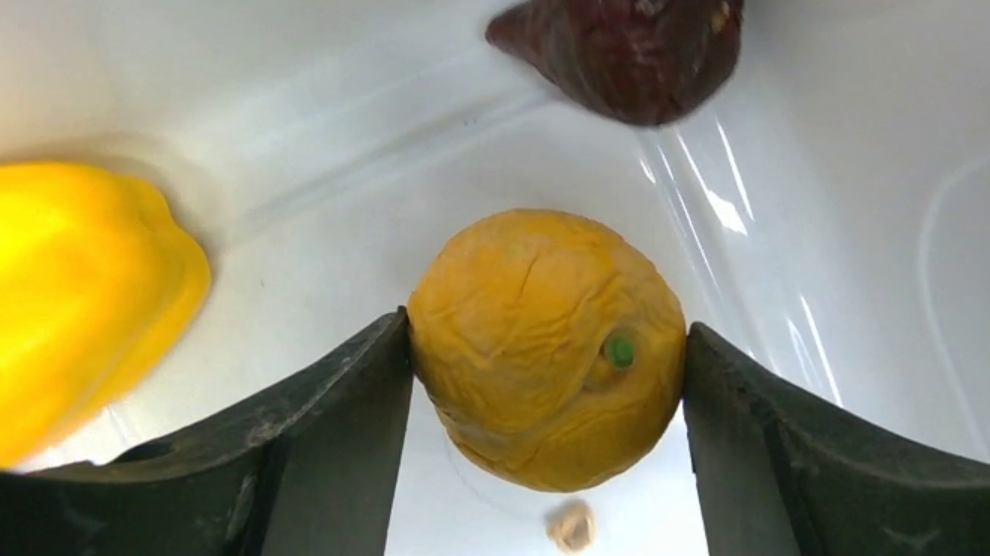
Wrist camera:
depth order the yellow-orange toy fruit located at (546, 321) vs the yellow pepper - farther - The yellow pepper
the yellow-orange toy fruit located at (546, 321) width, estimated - 5.1 cm
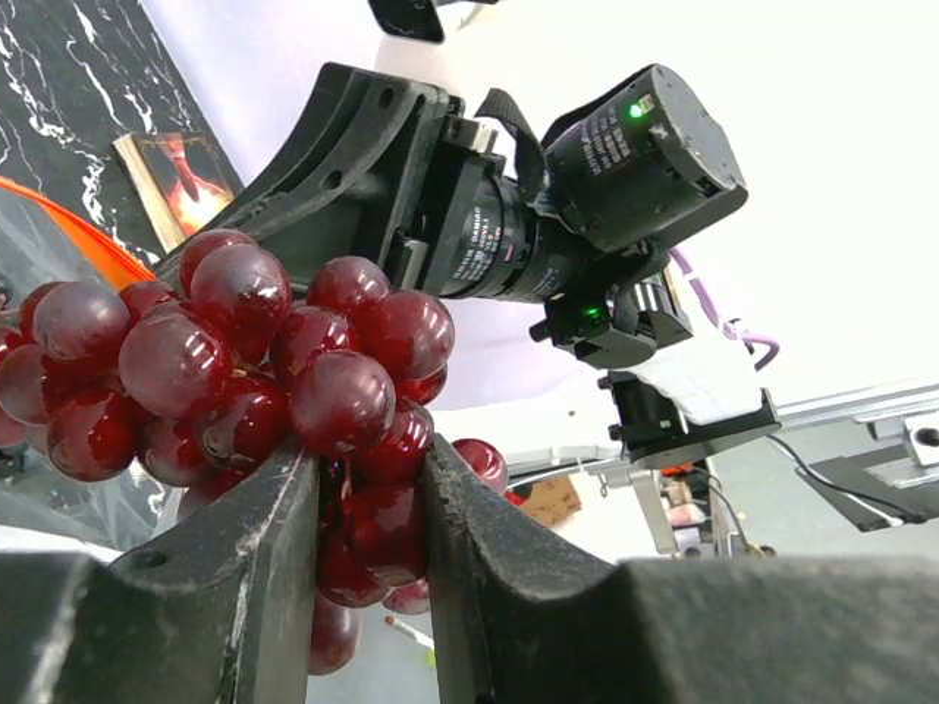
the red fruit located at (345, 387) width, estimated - 2.0 cm
